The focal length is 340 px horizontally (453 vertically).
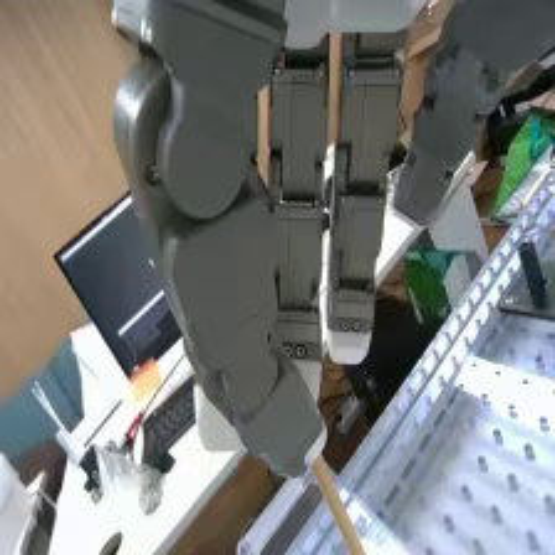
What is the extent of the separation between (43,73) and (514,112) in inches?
120.00

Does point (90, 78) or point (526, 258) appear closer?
point (526, 258)

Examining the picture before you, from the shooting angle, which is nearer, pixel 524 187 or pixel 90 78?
pixel 524 187

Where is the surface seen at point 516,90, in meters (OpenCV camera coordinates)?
(1.542, -0.916, 2.204)

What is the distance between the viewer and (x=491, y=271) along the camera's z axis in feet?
1.464

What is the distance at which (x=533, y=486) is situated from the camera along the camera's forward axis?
0.849 ft

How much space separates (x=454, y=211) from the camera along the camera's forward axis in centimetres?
88.3

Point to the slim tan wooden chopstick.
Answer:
(333,506)

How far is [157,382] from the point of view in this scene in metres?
0.893

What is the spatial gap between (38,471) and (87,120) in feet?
5.464

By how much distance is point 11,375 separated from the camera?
2219 millimetres

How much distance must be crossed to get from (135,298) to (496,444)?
33.57 inches

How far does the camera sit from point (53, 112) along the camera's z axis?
221.1cm

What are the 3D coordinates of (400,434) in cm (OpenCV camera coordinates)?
(12.8, 12.9, 36.3)

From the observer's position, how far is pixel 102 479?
56.7 centimetres

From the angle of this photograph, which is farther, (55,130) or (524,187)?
(55,130)

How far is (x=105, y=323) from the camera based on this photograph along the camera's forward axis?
894 mm

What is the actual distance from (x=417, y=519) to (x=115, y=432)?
37.04 inches
